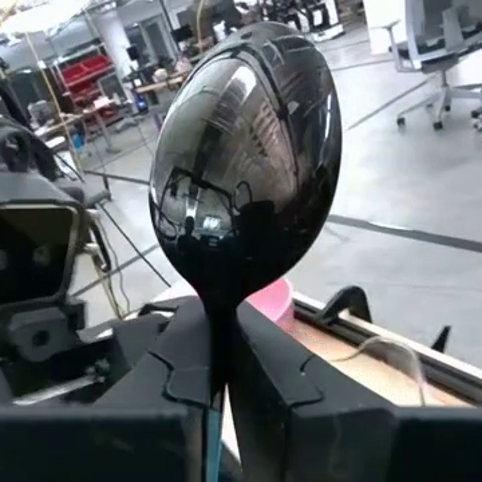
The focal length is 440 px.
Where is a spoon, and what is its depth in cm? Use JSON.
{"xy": [247, 149], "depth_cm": 8.6}
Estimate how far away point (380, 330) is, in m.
0.541
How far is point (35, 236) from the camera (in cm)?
16.9
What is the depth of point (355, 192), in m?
2.920
